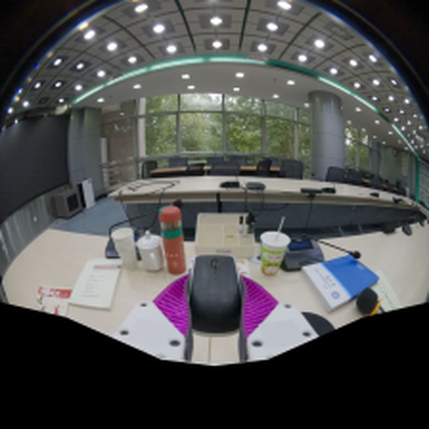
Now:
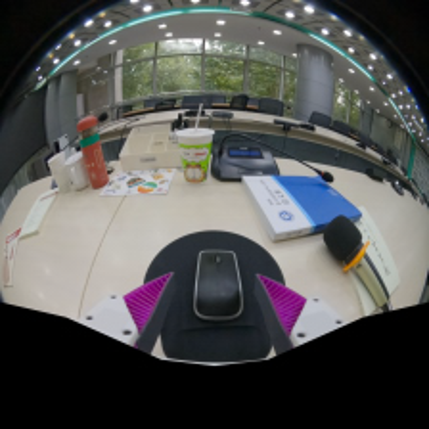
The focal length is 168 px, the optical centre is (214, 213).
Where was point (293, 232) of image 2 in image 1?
[340, 304]
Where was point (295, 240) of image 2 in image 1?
[340, 308]
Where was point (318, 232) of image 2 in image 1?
[353, 299]
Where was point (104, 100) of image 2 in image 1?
[127, 150]
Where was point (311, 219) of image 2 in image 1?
[349, 292]
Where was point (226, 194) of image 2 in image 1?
[294, 283]
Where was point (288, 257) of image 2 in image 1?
[337, 319]
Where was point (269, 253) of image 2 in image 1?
[327, 320]
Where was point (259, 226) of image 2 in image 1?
[319, 304]
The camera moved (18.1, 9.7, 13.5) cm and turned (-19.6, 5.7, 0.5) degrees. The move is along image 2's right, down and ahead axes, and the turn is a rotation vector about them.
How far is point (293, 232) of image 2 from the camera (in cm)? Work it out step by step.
In image 1: (340, 304)
Lens distortion: too large to triangulate
Estimated depth ≈ 28.4 cm
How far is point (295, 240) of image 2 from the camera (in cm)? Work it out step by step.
In image 1: (340, 308)
Lens distortion: too large to triangulate
Estimated depth ≈ 29.6 cm
